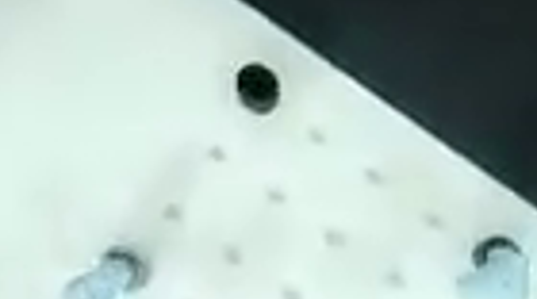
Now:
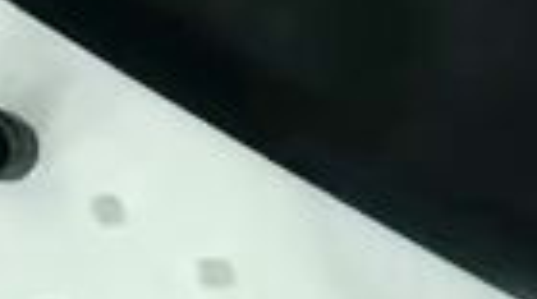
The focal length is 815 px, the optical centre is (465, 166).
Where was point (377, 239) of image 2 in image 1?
[469, 169]
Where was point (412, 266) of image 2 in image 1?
[487, 186]
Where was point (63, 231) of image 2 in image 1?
[288, 144]
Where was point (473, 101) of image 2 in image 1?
[527, 103]
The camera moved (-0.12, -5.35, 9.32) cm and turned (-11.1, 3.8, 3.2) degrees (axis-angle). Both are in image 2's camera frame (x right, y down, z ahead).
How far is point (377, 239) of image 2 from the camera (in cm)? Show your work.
In image 1: (469, 169)
Lens distortion: small
Corrected for the turn = (469, 169) rotated by (11.1, -3.8, -3.2) degrees = (410, 10)
Shift in y = 10 - 239 = -229 px
Pixels from centre = 10 - 166 = -156 px
Depth = (focal length * move down - pixels from centre * move ahead) / shift = (815 * (-5.35) - (-156) * 9.32) / (-229) = (-4360.25 - (-1453.92)) / (-229) = -2906.33 / (-229) = 12.7 cm
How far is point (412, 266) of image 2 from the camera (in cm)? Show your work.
In image 1: (487, 186)
Lens distortion: small
Corrected for the turn = (487, 186) rotated by (11.1, -3.8, -3.2) degrees = (429, 27)
Shift in y = 27 - 266 = -239 px
Pixels from centre = 27 - 166 = -139 px
Depth = (focal length * move down - pixels from centre * move ahead) / shift = (815 * (-5.35) - (-139) * 9.32) / (-239) = (-4360.25 - (-1295.48)) / (-239) = -3064.77 / (-239) = 12.8 cm
